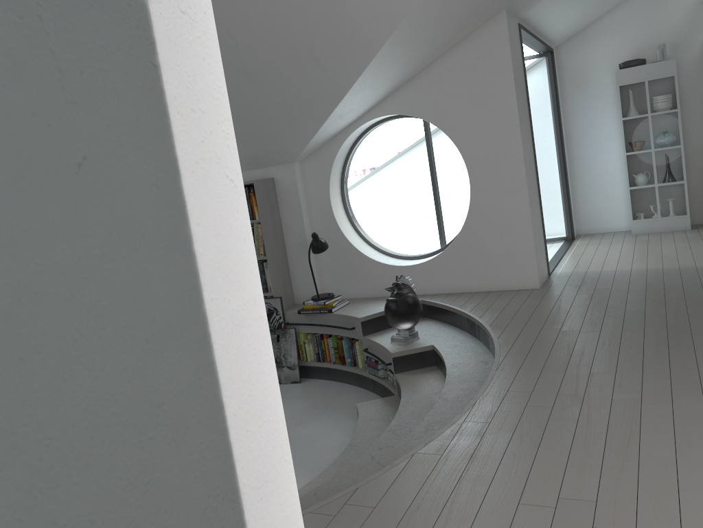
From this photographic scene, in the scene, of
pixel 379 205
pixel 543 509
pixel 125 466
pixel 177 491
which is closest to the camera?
pixel 125 466

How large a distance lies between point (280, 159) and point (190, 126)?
5.27 m

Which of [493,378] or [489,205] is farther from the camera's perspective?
[489,205]

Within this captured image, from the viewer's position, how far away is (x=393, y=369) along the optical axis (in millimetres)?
4893

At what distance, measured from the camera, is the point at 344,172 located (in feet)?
21.0

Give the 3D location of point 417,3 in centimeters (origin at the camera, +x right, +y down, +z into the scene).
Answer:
(44, -162, 408)

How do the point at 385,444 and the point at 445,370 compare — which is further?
the point at 445,370

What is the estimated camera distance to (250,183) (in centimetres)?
642

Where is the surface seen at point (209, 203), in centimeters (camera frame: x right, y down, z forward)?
(-24, -7, 101)

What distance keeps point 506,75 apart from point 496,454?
3.64 metres

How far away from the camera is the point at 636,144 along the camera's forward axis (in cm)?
2704

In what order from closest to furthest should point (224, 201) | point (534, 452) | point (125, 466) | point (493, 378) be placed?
point (125, 466), point (224, 201), point (534, 452), point (493, 378)

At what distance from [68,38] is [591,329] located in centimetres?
393

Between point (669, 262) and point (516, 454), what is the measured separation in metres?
3.93

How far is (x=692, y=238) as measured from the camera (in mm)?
6642

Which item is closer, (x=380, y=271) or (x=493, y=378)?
(x=493, y=378)

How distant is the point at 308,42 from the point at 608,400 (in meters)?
3.17

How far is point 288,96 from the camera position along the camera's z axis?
518cm

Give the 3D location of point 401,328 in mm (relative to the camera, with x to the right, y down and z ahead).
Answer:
(410, 679, 5012)

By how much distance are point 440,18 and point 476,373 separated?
8.58ft

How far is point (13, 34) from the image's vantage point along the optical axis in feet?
2.37

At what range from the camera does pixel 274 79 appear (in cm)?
498

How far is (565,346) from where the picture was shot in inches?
151
